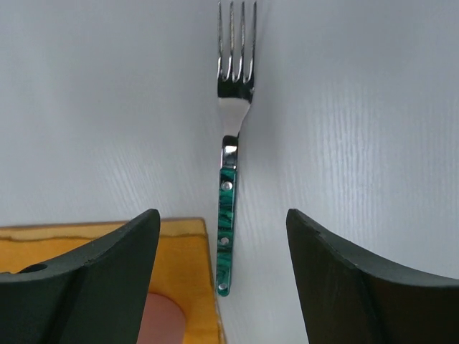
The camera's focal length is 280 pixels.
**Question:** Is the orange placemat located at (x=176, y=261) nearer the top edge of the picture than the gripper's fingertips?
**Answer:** No.

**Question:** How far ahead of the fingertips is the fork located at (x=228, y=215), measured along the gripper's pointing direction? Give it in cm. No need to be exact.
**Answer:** Measured along the approach axis, the fingertips are short of the fork located at (x=228, y=215) by 3 centimeters.

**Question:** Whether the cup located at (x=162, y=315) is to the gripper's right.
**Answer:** no

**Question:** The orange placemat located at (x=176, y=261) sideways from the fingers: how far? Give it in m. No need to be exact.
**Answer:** Seen from the wrist camera, the orange placemat located at (x=176, y=261) is offset from the fingertips by 0.04 meters left.

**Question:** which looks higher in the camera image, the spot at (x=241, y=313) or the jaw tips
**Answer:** The jaw tips are higher in the camera image.

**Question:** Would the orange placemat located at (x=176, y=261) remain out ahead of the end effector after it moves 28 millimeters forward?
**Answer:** no

